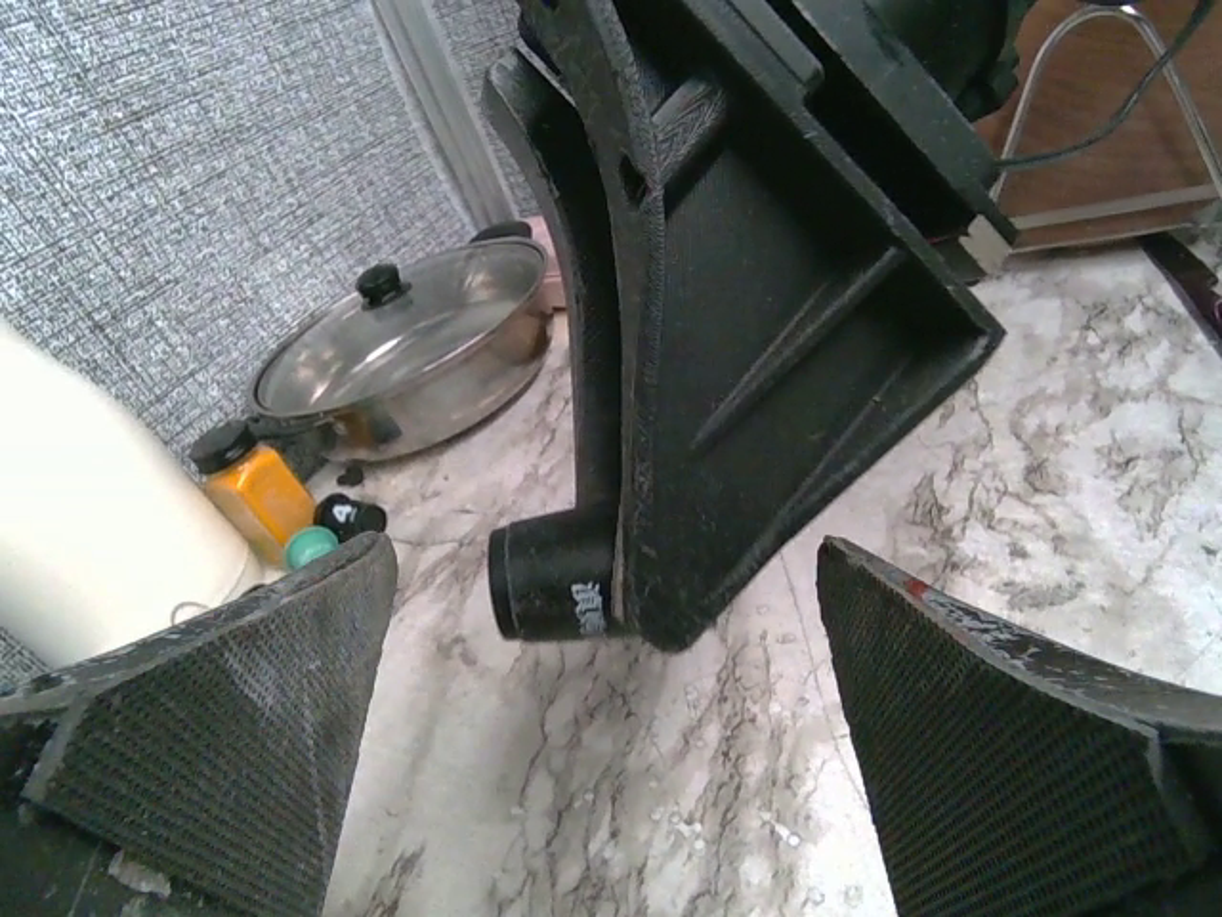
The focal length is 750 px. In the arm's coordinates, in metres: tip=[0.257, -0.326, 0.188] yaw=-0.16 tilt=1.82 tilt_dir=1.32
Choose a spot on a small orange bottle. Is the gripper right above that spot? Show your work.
Small orange bottle: pixel (252, 486)
Going straight down, the gripper lands at: (578, 551)
Offset right in the picture ≈ -0.282 m
Offset up in the picture ≈ 0.280 m
Picture right, in the arm's axes = (cos(yaw), sin(yaw)) = (cos(-0.16), sin(-0.16)) = (0.987, -0.159)
Picture up, in the arm's axes = (-sin(yaw), cos(yaw)) = (0.159, 0.987)
Move = offset right × picture right + offset up × picture up = -0.282 × (0.987, -0.159) + 0.280 × (0.159, 0.987) = (-0.234, 0.321) m
Target = tip + move = (0.257, -0.326) + (-0.234, 0.321) = (0.023, -0.005) m
Length of the move = √((-0.234)² + 0.321²) = 0.397 m
Lined up (within 0.02 m)? 0.397 ≥ 0.02, so no
